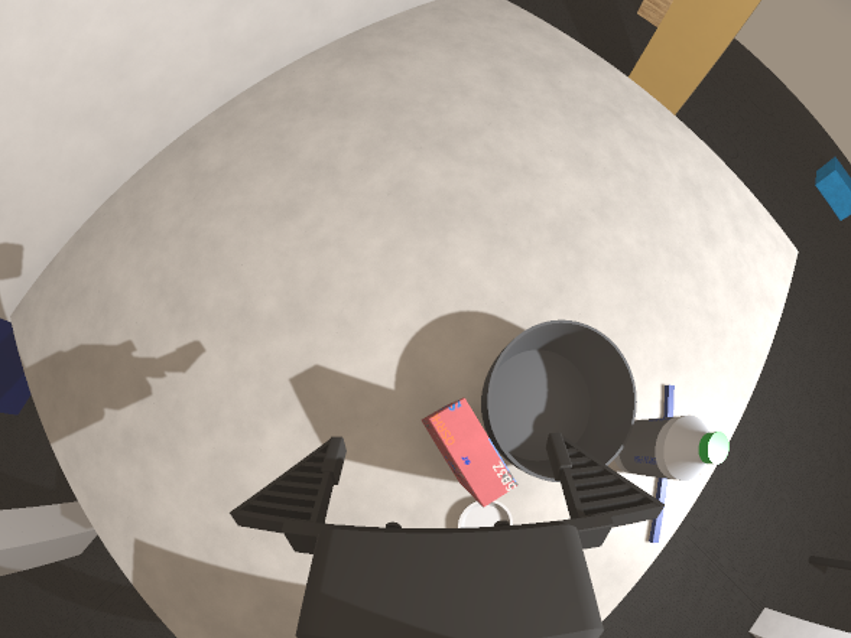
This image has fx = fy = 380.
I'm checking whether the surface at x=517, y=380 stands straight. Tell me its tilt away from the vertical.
approx. 90 deg
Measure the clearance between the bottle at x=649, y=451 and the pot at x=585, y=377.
approx. 3.0 centimetres
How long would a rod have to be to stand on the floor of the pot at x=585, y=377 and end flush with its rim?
approx. 7.7 centimetres
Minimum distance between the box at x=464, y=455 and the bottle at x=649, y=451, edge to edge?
approx. 15.7 centimetres
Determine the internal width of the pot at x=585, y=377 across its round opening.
approx. 14.8 centimetres
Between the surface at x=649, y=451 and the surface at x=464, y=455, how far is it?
approx. 20.5 centimetres
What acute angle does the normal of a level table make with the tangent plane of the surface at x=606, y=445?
approx. 5 deg
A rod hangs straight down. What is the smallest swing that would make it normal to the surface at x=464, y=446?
approx. 0 deg
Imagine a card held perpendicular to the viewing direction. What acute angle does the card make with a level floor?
approx. 16 deg
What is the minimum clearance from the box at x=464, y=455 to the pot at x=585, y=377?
approx. 1.2 centimetres
